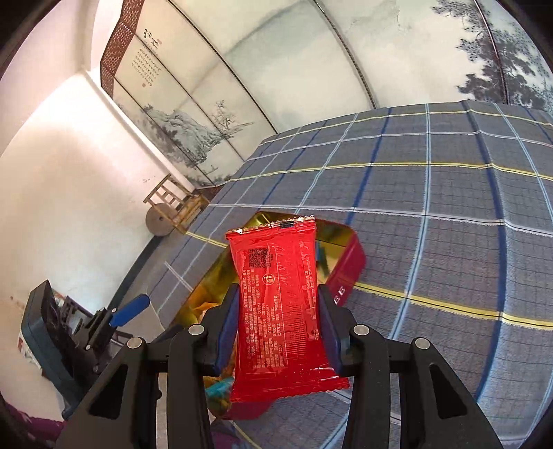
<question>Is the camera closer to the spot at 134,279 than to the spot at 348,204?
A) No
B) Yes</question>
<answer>A</answer>
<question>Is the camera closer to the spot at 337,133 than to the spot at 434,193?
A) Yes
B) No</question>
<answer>B</answer>
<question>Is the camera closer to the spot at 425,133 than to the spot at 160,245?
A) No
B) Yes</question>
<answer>B</answer>
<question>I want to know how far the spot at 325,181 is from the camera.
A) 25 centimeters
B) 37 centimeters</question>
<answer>B</answer>
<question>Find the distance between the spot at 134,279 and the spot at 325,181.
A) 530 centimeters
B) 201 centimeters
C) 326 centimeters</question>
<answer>C</answer>
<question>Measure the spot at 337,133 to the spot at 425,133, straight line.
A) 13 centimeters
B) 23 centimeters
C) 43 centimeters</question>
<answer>B</answer>
